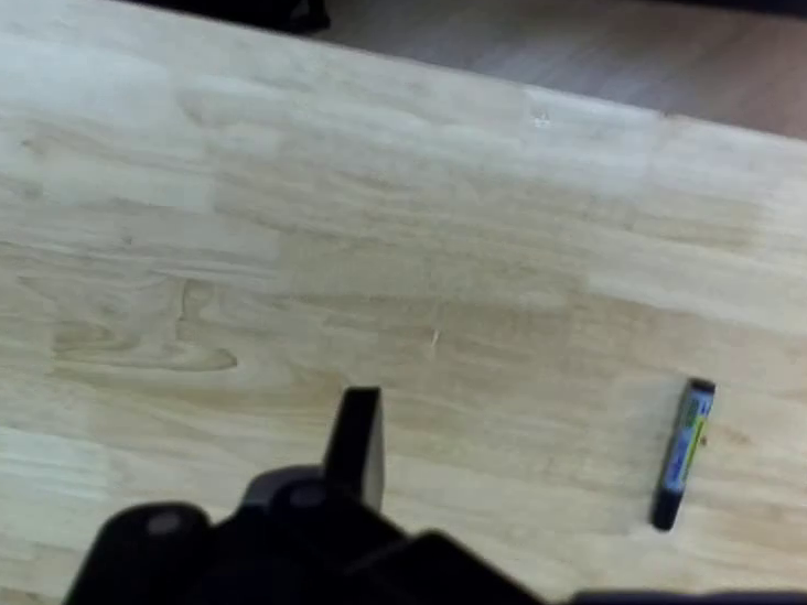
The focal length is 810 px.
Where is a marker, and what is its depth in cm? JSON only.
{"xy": [684, 453], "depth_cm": 62.2}
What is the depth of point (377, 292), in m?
0.614
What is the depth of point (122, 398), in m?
0.645
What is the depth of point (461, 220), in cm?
59.7
